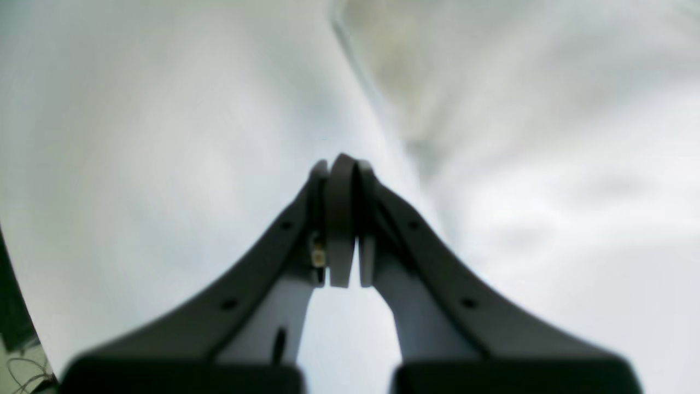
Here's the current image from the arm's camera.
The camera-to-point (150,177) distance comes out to 173 millimeters.
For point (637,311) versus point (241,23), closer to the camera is point (637,311).
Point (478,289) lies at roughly 62 millimeters from the camera.
